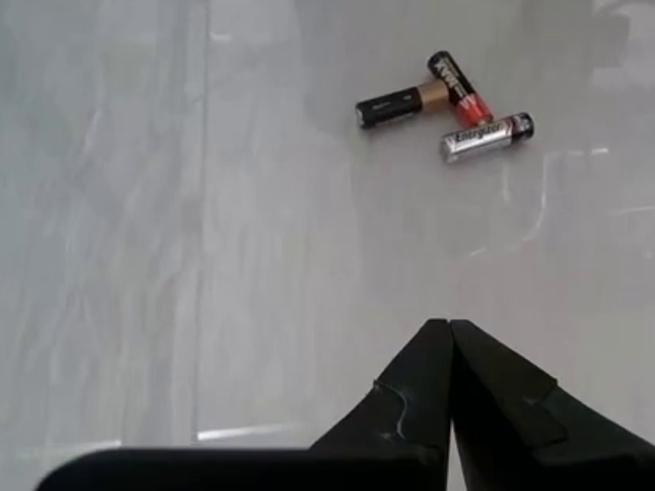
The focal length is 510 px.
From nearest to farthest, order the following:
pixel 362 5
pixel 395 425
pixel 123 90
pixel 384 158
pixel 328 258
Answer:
pixel 395 425 → pixel 328 258 → pixel 384 158 → pixel 123 90 → pixel 362 5

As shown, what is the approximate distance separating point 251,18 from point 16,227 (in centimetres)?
16.6

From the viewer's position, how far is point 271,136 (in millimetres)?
266

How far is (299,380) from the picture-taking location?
0.21 meters

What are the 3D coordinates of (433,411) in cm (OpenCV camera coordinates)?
(1.4, 2.1, 6.4)

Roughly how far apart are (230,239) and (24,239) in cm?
8.9

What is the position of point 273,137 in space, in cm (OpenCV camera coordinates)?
(-2.6, -5.4, 26.5)

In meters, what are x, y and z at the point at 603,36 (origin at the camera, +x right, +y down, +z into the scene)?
(0.169, -0.129, 0.294)

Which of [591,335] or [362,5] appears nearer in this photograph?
[591,335]

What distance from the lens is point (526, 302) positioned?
218mm

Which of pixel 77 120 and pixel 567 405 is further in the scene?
pixel 77 120

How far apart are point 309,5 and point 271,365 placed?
0.22 m

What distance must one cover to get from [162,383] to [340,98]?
0.541 feet

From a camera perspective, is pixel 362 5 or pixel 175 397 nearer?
pixel 175 397

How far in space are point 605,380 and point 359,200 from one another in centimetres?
13.5

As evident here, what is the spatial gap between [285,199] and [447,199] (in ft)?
0.26

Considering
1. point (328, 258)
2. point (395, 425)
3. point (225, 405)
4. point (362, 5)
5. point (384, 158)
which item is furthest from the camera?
point (362, 5)

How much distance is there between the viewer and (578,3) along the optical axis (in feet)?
1.01

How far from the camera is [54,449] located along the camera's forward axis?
0.659ft

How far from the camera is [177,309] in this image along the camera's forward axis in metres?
0.23

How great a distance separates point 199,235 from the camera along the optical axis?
240 mm

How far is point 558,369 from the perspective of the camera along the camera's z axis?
204 millimetres

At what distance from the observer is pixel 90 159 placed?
0.26 meters
